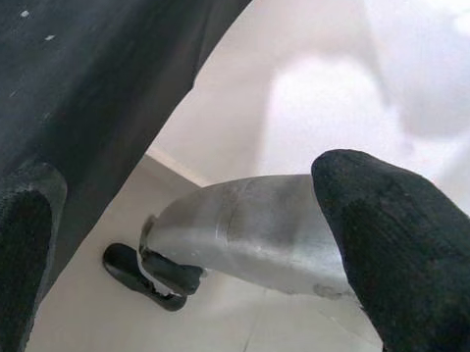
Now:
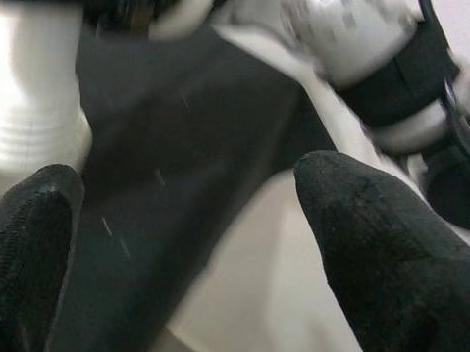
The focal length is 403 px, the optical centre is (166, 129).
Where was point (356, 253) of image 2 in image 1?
on the gripper
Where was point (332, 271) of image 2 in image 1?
on the gripper
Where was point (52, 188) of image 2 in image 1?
on the gripper
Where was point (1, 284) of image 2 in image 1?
on the gripper
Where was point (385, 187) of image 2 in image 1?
on the gripper
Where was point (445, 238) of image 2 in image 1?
on the gripper
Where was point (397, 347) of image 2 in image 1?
on the gripper
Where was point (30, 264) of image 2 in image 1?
on the gripper
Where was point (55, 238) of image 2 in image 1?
on the gripper
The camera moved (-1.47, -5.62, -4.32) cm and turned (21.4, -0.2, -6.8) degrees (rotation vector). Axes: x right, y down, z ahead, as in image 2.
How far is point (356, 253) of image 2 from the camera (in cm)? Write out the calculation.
Same point in image 1: it moves with the camera, so can't triangulate
Depth by eye ≈ 7.3 cm
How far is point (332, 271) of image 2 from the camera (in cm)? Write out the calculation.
Same point in image 1: it moves with the camera, so can't triangulate
Depth by eye ≈ 8.1 cm
